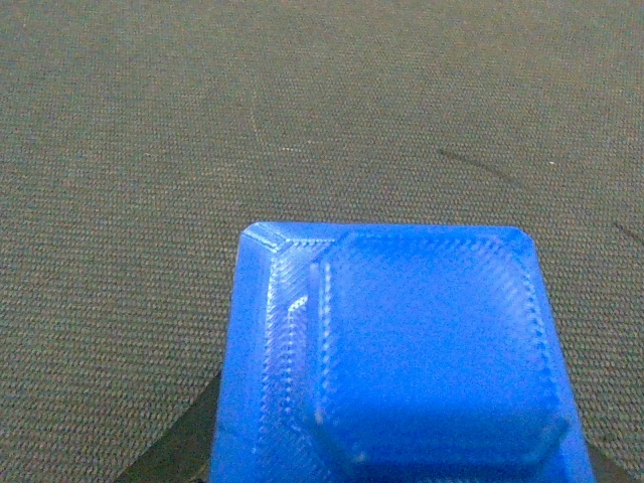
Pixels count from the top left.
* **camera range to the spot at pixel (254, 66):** 18cm
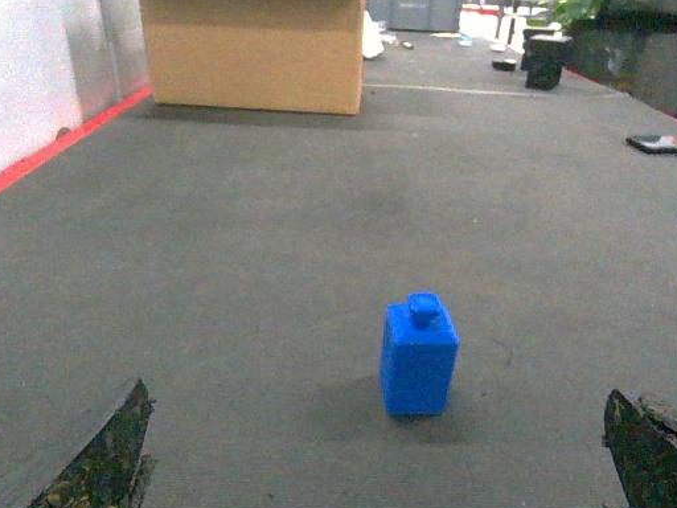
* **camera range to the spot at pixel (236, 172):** 84cm
